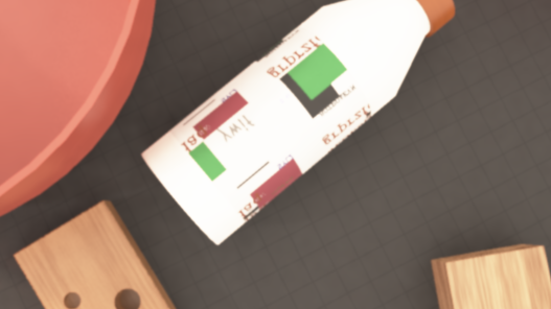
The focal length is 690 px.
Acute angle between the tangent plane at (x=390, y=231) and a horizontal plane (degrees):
0 degrees
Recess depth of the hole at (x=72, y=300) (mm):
6 mm
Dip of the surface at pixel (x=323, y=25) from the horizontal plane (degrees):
40 degrees
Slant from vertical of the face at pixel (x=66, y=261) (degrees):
90 degrees
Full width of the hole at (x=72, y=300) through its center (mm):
7 mm
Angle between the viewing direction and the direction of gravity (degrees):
6 degrees
